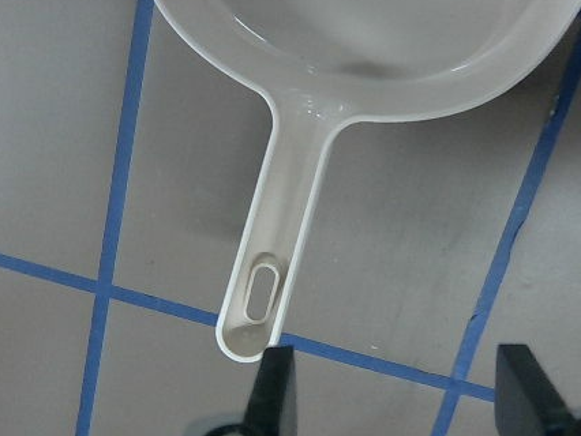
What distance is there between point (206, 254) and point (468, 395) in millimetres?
192

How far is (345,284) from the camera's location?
0.395 m

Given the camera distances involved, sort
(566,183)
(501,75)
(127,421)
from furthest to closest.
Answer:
(127,421) → (566,183) → (501,75)

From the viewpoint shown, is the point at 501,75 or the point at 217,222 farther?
the point at 217,222

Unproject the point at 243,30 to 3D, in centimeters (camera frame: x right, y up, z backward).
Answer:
(-2.5, 10.3, -35.3)

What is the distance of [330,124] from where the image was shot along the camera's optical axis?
0.309m

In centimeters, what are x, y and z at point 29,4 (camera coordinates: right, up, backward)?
(-14.5, 11.9, -37.1)

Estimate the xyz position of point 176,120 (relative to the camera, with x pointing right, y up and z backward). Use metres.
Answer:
(-0.066, 0.057, -0.379)

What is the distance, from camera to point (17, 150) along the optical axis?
40.0 centimetres

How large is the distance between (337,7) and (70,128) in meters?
0.173

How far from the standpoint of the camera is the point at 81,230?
41.1 cm

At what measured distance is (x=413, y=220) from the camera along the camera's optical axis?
37.5cm

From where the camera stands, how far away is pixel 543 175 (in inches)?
13.97

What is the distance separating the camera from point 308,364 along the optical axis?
1.367ft

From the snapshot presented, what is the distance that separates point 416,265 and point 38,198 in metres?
0.235

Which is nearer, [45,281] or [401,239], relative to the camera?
[401,239]

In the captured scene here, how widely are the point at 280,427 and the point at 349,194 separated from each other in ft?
0.883

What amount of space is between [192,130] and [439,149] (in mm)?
144

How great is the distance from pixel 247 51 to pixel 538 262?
208 millimetres

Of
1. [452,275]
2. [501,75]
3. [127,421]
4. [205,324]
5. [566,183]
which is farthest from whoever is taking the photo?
[127,421]

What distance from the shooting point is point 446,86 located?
0.328 m

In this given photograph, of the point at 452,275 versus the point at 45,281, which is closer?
the point at 452,275

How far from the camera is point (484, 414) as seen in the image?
41.0 centimetres
